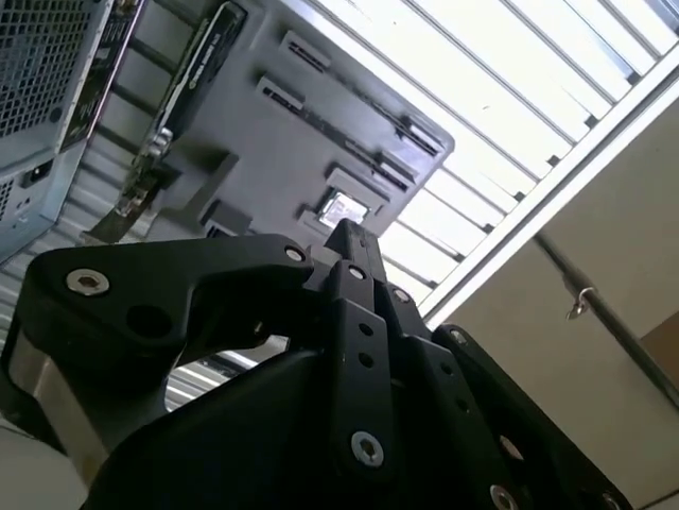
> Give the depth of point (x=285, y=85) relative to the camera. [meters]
0.320m
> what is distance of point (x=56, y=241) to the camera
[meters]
0.406m
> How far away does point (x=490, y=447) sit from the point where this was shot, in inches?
2.9in
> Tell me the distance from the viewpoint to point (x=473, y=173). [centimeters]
36.8cm
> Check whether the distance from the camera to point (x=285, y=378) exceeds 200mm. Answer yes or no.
no
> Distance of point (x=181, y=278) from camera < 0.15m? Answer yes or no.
yes
